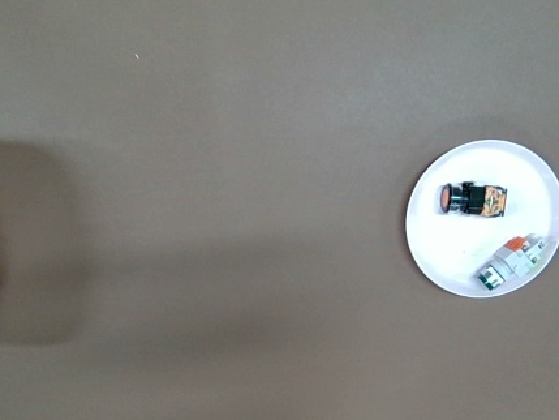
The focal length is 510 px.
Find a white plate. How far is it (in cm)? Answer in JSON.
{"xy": [451, 245], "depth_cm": 60.9}
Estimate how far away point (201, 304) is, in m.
0.639
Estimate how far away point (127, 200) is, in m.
0.614
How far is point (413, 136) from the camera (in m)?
0.586
